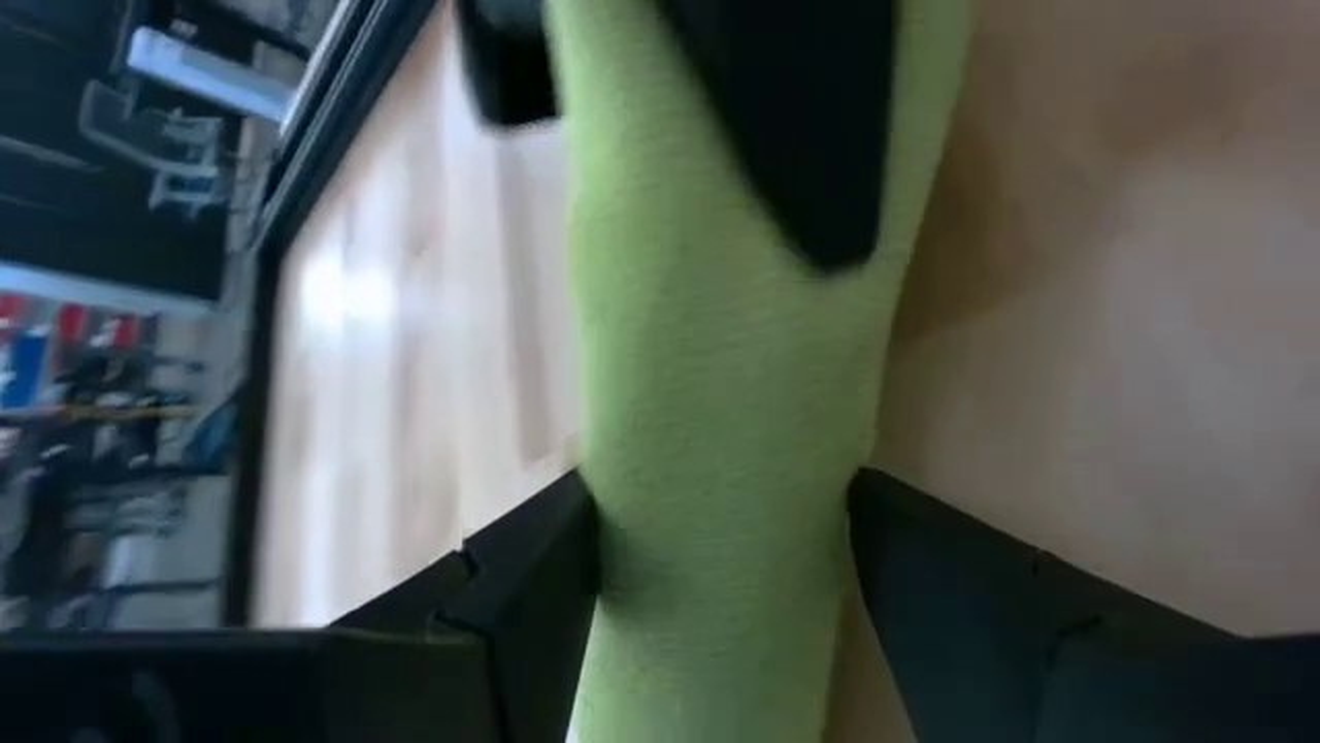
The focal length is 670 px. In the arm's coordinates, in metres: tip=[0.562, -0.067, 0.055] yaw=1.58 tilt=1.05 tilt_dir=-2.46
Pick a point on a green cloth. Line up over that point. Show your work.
Green cloth: at (731, 339)
Spot straight below the gripper: (727, 494)
Gap right in the image ≈ 0.020 m
Gap up in the image ≈ 0.014 m
Image right, in the arm's axes = (cos(yaw), sin(yaw)) = (cos(1.58), sin(1.58)) = (-0.009, 1.000)
Image up, in the arm's axes = (-sin(yaw), cos(yaw)) = (-1.000, -0.009)
Move = gap right * image right + gap up * image up = 0.020 * (-0.009, 1.000) + 0.014 * (-1.000, -0.009) = (-0.014, 0.020) m
Target = tip + move = (0.562, -0.067) + (-0.014, 0.020) = (0.548, -0.047) m
Distance to move = sqrt((-0.014)^2 + 0.020^2) = 0.024 m
Lined up to begin with (within 0.02 m)? 0.024 >= 0.02, so no
